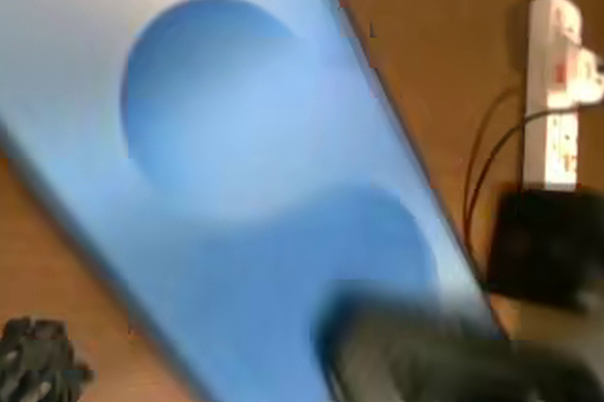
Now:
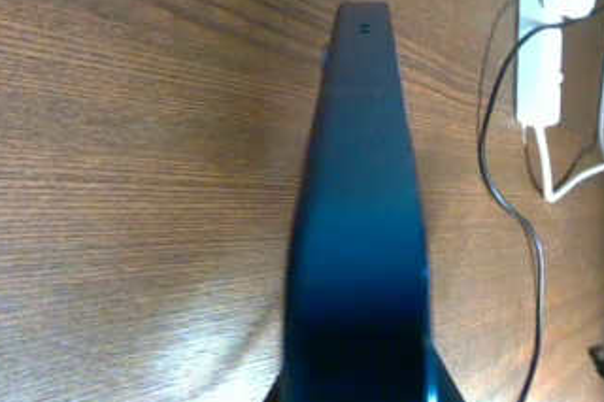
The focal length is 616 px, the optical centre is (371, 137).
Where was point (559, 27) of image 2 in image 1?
[571, 111]
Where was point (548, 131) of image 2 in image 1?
hidden
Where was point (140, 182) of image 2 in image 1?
[55, 250]
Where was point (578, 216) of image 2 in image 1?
out of view
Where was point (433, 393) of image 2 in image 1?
on the gripper
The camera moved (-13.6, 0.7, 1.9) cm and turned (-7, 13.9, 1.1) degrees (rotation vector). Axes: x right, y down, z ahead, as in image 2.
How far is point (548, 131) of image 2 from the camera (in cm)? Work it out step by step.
Match in image 1: hidden, so can't triangulate
Depth: about 64.6 cm
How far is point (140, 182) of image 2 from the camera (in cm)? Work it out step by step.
Match in image 1: (55, 250)
Lens distortion: small
Without the rotation = (55, 250) rotated by (7, -13.9, -1.1) degrees = (-155, 195)
Parallax in x = -155 - 140 = -295 px
Pixels from centre = -155 - 371 = -526 px
Depth = (focal length * move right - pixels from centre * move ahead) / parallax = (616 * (-13.6) - (-526) * 1.9) / (-295) = (-8377.6 - (-999.4)) / (-295) = -7378.2 / (-295) = 25.0 cm
